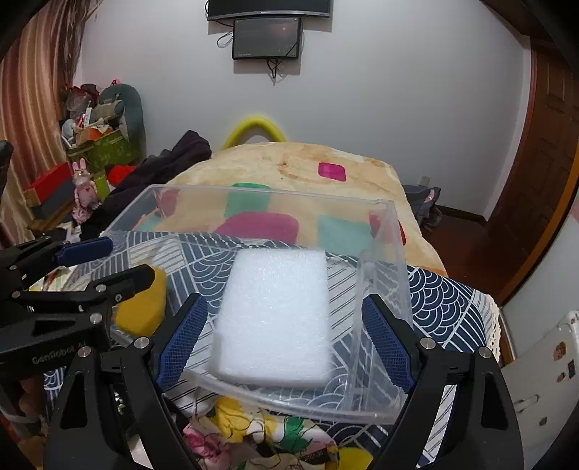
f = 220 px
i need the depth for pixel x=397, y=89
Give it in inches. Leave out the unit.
40.7
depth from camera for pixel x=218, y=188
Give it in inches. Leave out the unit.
8.0
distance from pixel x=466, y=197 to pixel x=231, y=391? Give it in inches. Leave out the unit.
84.8
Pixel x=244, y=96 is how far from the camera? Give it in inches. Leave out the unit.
46.9
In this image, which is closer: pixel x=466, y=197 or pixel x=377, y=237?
pixel x=377, y=237
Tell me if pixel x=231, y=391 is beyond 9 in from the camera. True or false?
False
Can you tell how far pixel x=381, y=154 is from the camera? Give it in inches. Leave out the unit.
53.5
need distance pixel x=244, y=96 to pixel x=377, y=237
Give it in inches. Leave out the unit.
54.8
